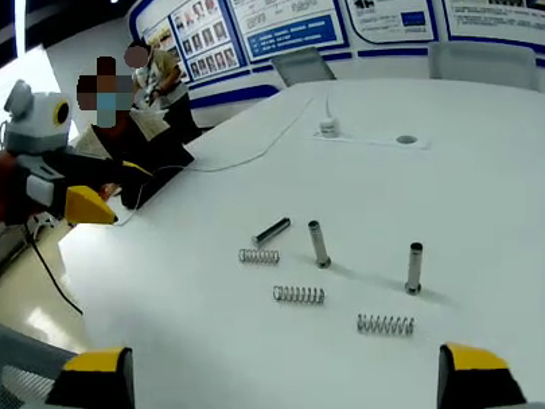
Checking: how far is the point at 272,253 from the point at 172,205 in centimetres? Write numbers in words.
thirty centimetres
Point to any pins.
320,244
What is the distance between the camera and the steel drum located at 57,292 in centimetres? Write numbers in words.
no steel drum in this image
